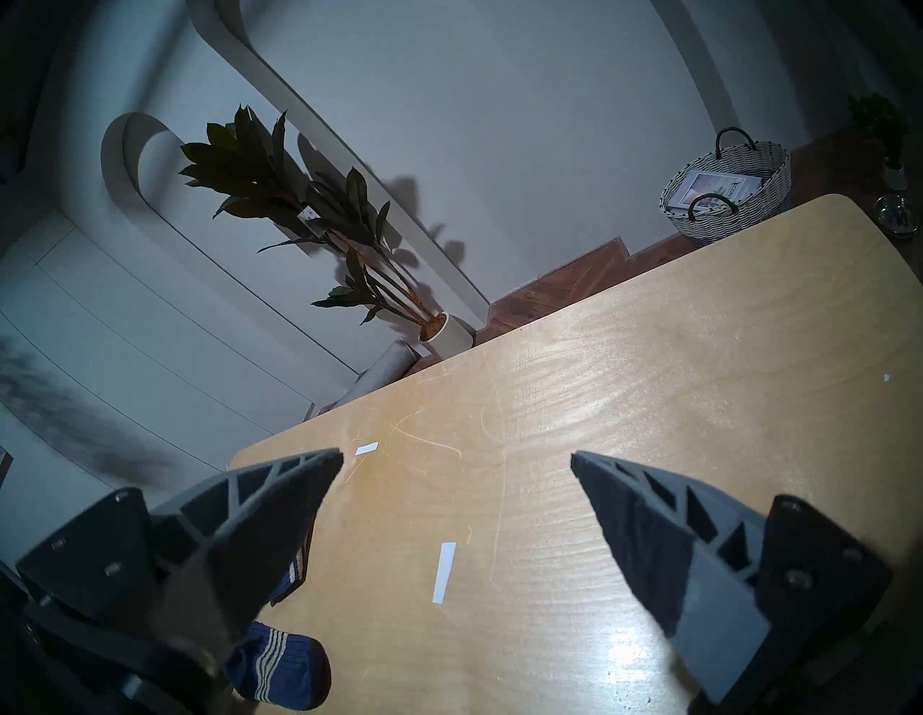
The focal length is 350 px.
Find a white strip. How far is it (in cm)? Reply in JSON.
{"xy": [447, 554], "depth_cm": 26.1}
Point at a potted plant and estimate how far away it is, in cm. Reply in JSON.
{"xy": [242, 160], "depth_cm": 120.2}
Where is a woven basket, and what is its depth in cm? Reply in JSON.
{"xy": [764, 160], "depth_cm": 85.5}
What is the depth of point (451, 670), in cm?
19.8
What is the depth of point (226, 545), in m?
0.064
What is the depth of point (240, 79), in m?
1.183
